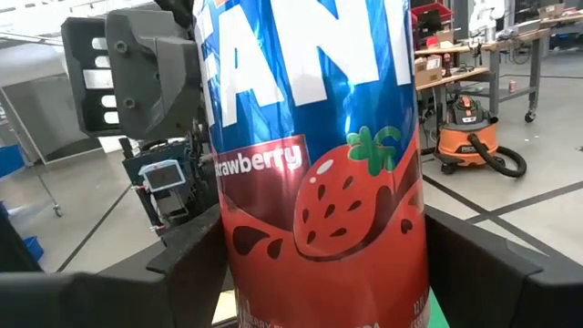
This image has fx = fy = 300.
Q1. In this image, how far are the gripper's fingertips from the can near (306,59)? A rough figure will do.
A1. roughly 6 cm

